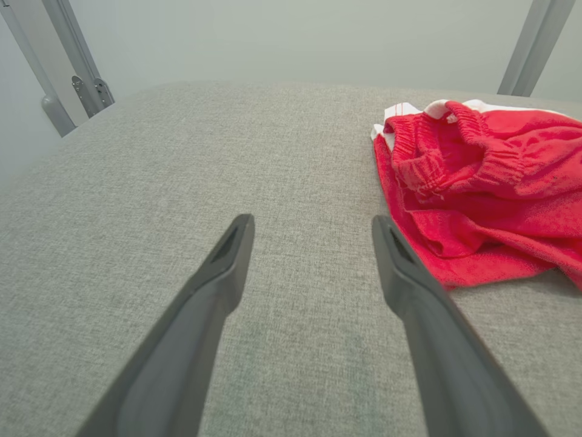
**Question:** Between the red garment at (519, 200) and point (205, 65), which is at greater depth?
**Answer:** point (205, 65)

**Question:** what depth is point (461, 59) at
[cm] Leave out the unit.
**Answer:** 56.7

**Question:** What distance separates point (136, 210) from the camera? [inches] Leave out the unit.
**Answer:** 8.3

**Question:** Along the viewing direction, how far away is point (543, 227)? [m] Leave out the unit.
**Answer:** 0.143

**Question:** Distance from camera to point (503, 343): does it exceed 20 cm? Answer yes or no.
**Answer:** No.

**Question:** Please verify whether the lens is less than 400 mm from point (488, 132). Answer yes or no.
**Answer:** Yes.

